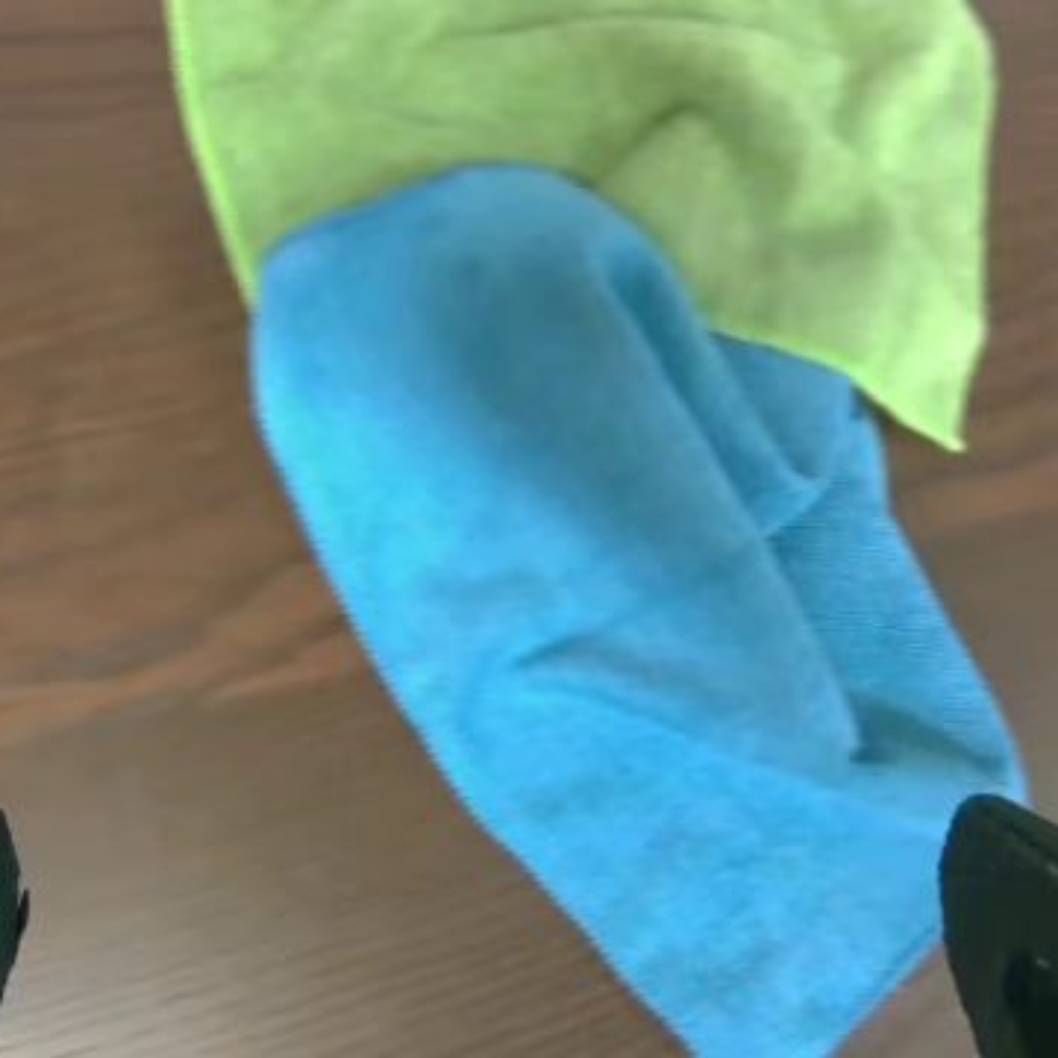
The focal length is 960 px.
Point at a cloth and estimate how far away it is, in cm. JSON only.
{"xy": [586, 480], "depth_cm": 27.9}
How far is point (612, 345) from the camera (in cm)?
27.6
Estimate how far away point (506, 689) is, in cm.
28.4
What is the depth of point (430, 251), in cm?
28.1
